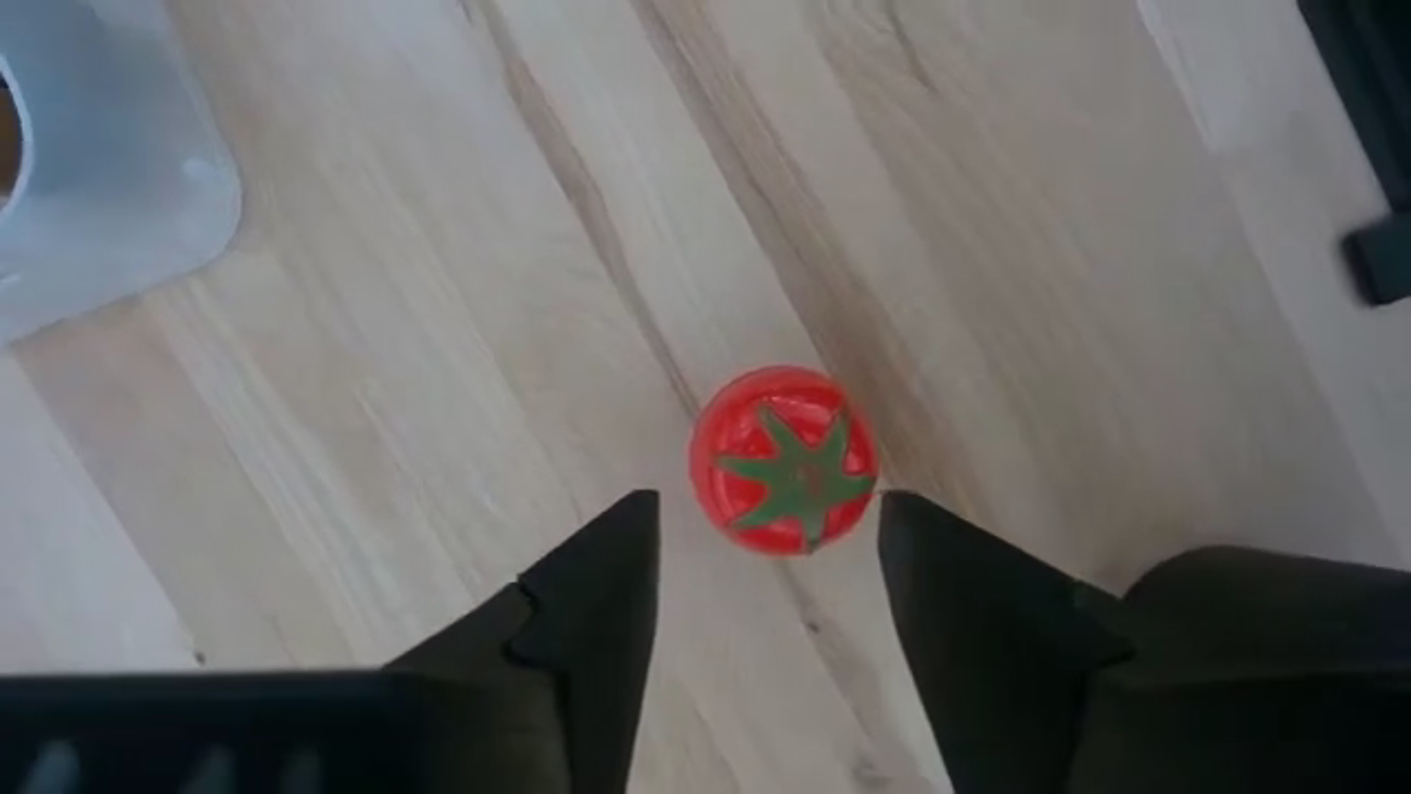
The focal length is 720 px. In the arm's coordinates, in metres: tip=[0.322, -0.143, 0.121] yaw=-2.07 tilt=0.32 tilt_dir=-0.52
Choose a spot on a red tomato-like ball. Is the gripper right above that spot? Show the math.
Red tomato-like ball: at (783, 459)
Where the gripper would land: (748, 466)
Error right in the picture ≈ 0.009 m
Error up in the picture ≈ 0.002 m
Picture right, in the arm's axes = (cos(yaw), sin(yaw)) = (cos(-2.07), sin(-2.07)) = (-0.479, -0.878)
Picture up, in the arm's axes = (-sin(yaw), cos(yaw)) = (0.878, -0.479)
Move = error right · picture right + error up · picture up = 0.009 · (-0.479, -0.878) + 0.002 · (0.878, -0.479) = (-0.003, -0.009) m
Goal = tip + move = (0.322, -0.143) + (-0.003, -0.009) = (0.319, -0.152) m
Distance to move = √((-0.003)² + (-0.009)²) = 0.009 m
Lined up (within 0.02 m)? 0.009 < 0.02, so yes
